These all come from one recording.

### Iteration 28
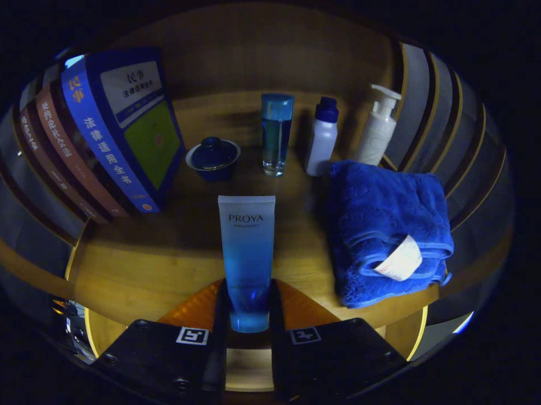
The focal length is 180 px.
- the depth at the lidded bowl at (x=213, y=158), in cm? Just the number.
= 21.4
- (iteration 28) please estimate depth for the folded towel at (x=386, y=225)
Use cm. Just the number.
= 12.6
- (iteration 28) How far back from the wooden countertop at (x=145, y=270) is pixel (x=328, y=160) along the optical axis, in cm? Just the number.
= 7.1

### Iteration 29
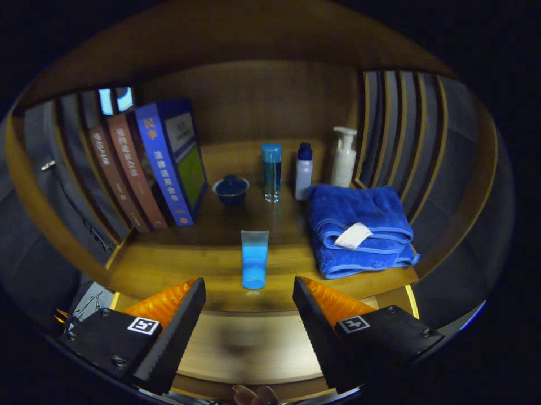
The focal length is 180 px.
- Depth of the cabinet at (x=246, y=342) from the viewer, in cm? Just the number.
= 15.3
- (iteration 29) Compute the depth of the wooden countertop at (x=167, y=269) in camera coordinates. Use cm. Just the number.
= 23.6

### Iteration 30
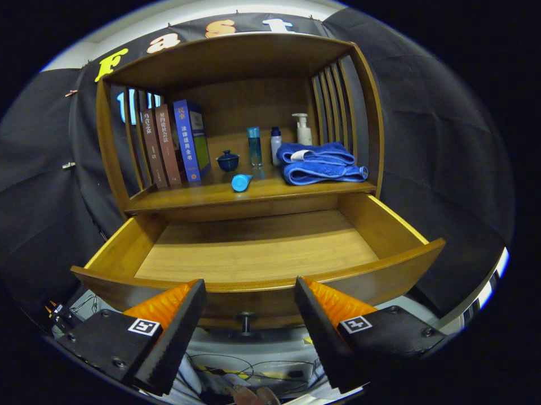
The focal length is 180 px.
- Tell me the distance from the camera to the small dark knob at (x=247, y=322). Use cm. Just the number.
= 14.6
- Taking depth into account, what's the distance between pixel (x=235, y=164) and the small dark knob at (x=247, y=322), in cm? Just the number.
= 46.1
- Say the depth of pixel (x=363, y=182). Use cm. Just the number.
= 33.4
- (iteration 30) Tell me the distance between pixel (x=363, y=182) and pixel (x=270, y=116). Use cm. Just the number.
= 41.7
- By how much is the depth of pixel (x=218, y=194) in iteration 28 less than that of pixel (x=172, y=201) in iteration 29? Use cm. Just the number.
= 5.1

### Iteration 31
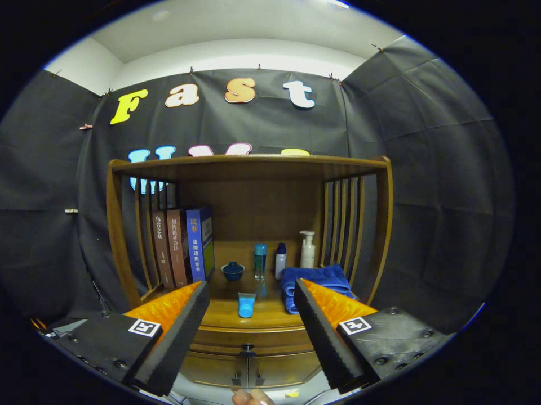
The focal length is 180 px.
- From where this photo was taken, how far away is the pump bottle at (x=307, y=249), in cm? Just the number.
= 55.8
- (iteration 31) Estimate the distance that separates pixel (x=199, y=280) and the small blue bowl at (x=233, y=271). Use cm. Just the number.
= 10.9
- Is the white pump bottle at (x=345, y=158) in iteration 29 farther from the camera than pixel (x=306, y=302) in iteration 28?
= yes
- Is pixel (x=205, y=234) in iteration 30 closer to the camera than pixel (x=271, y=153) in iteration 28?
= no
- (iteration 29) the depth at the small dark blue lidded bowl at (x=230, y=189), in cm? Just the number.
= 34.1
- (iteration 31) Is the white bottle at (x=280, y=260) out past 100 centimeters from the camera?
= no
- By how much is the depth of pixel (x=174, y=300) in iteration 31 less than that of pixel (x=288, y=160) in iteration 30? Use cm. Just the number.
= 27.2
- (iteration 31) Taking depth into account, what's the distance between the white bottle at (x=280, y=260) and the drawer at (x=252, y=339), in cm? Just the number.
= 30.3
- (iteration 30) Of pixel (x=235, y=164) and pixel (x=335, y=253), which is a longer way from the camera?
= pixel (x=235, y=164)
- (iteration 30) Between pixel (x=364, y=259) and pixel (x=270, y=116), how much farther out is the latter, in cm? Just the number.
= 29.1
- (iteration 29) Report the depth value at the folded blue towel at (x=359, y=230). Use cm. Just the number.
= 21.2
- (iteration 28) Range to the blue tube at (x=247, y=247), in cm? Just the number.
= 10.0
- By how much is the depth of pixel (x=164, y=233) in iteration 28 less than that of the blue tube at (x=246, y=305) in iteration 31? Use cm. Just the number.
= 18.4
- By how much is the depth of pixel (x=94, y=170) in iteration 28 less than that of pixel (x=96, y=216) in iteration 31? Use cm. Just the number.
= 59.9
